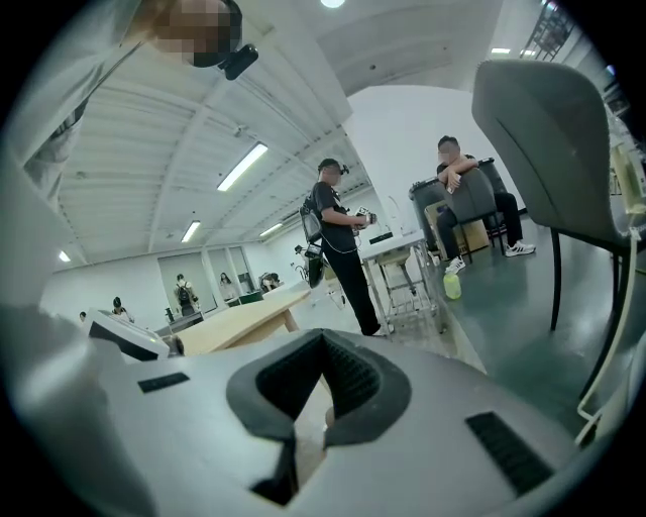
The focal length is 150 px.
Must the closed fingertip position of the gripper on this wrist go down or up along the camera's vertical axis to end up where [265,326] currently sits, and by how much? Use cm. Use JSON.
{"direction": "down", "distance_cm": 21.7}

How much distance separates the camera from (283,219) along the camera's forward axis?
189.05 inches

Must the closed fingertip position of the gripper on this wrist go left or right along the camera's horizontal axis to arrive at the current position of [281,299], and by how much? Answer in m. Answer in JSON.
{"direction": "left", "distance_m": 0.194}

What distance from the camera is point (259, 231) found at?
4.827 m

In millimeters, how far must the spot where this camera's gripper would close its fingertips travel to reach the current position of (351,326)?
1742

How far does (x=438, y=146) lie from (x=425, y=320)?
1609 mm

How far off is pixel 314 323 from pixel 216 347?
74.95 inches

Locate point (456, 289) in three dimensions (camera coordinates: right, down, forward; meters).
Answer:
(0.857, 0.206, 0.770)

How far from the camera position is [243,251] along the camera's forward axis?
4.826 metres

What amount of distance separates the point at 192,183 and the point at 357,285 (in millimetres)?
3117

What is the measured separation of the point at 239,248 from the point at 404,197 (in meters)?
4.997

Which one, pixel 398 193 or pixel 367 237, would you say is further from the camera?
pixel 367 237

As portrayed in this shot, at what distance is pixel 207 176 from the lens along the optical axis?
2115 mm

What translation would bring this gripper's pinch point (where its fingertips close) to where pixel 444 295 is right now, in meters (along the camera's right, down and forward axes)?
(0.895, 0.225, 0.802)

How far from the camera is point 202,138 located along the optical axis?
140.4 cm

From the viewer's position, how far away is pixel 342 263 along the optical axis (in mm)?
1213

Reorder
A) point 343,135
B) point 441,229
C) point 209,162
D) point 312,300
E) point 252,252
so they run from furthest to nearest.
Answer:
point 252,252 > point 312,300 > point 343,135 > point 209,162 > point 441,229

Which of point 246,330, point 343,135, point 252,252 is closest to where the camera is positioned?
point 246,330

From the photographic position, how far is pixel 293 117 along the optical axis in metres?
1.748

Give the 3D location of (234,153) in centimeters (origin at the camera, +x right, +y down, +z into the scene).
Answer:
(-137.7, -163.6, 196.8)

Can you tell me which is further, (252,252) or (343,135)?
(252,252)

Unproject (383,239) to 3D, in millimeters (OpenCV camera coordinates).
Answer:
(1283, -353, 3036)

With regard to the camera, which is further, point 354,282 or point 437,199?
point 437,199

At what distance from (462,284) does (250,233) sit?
5.288m

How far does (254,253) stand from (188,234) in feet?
7.165

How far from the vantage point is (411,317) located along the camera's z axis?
1319 millimetres

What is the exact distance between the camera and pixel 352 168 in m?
3.879
